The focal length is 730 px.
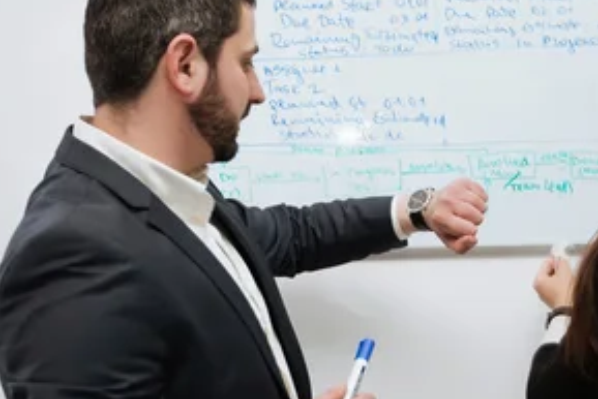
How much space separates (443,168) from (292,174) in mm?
313

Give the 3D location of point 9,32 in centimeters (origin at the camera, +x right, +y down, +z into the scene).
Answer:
(-57, -33, 159)

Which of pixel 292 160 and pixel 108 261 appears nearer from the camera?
pixel 108 261

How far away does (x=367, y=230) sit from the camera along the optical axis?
131 cm

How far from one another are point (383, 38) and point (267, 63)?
0.24 m

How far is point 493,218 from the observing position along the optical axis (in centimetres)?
149

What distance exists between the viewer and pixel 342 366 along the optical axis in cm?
153

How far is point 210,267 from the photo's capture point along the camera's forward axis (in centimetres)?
90

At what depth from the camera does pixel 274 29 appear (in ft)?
5.00

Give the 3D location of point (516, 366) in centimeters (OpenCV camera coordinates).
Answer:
(46, 36, 148)

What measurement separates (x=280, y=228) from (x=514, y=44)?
0.62m

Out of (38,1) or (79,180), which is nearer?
(79,180)

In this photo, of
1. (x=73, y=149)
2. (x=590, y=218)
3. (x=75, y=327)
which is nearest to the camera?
(x=75, y=327)

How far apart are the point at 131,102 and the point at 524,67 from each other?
33.9 inches

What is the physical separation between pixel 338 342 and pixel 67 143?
2.57 feet

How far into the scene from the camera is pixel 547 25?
146 centimetres

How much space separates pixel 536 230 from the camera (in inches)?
58.2

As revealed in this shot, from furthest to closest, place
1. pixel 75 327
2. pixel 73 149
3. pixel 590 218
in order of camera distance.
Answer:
pixel 590 218, pixel 73 149, pixel 75 327

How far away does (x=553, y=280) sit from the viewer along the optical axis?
1.07m

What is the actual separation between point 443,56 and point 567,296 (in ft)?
2.07

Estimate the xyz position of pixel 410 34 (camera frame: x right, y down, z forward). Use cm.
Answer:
(23, -34, 149)

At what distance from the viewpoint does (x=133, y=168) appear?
0.92 meters
